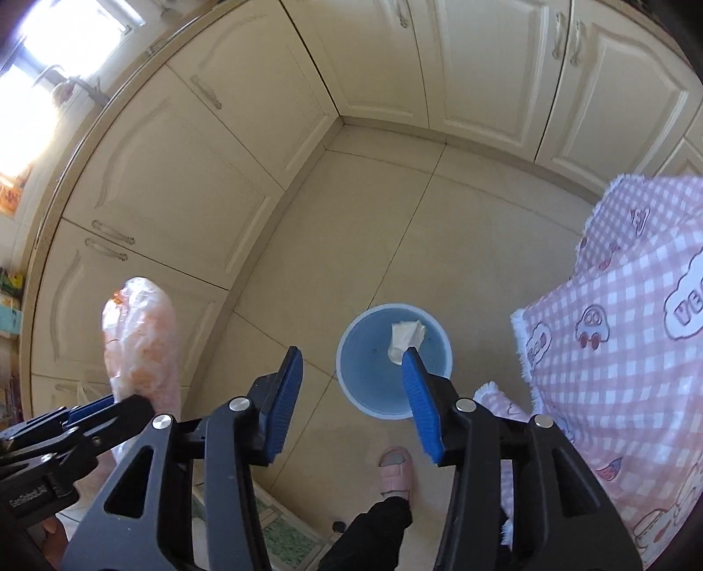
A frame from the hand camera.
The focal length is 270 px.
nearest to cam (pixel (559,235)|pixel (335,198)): pixel (559,235)
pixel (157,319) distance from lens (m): 0.101
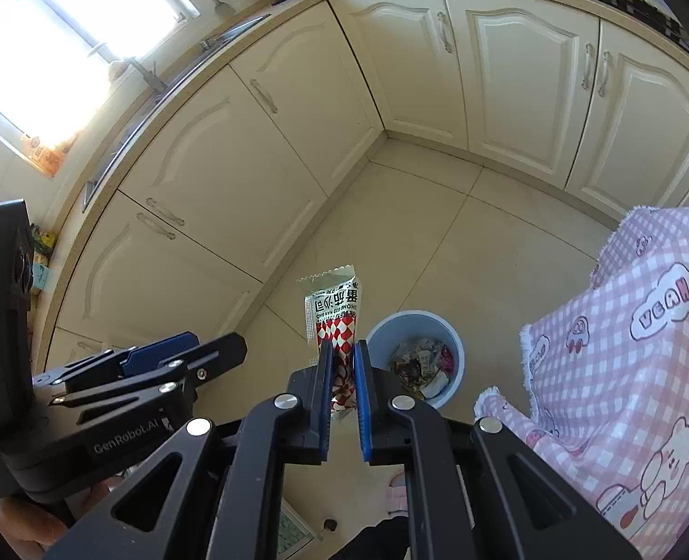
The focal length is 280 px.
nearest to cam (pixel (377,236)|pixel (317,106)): pixel (317,106)
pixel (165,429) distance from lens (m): 0.070
